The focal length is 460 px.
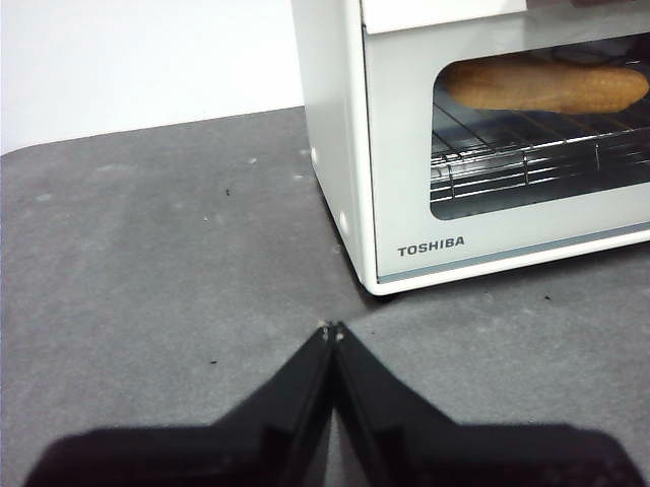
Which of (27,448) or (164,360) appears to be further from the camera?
(164,360)

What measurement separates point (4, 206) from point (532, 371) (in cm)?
54.5

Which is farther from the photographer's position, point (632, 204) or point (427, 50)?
point (632, 204)

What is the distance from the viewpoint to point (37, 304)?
1.152 ft

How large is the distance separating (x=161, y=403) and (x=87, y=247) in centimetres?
21.5

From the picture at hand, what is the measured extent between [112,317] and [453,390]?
0.238m

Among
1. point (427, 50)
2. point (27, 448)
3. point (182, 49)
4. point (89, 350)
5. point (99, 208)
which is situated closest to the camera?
point (427, 50)

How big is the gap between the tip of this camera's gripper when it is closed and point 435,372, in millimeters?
157

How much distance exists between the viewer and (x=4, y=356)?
30.7 cm

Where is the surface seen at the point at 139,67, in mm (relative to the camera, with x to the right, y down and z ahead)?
(-272, -249, 653)

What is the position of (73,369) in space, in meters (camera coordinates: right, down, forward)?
(-0.163, 0.079, 0.291)

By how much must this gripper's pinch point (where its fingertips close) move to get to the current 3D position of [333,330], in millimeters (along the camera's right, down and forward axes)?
(-1, -6, 3)

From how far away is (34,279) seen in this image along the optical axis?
1.251 ft

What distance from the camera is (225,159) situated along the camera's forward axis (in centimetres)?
56.0

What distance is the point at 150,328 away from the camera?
0.316m

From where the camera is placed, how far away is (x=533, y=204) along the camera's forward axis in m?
0.271

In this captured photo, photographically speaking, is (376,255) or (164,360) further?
(164,360)

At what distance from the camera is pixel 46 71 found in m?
0.637

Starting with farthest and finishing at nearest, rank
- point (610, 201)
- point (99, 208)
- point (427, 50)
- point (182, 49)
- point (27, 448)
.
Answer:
point (182, 49) → point (99, 208) → point (610, 201) → point (27, 448) → point (427, 50)

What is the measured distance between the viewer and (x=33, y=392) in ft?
0.915

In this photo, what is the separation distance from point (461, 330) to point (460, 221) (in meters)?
0.071

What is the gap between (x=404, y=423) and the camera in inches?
3.06

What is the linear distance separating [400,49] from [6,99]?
667 millimetres

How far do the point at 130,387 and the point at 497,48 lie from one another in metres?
0.270

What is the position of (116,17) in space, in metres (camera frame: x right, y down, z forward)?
(-0.288, -0.302, 0.616)

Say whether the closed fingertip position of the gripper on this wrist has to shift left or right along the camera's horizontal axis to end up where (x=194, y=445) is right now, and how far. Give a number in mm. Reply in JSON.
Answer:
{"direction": "left", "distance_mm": 17}

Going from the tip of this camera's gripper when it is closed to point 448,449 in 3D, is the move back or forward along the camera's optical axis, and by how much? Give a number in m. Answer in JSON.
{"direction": "back", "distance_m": 0.070}
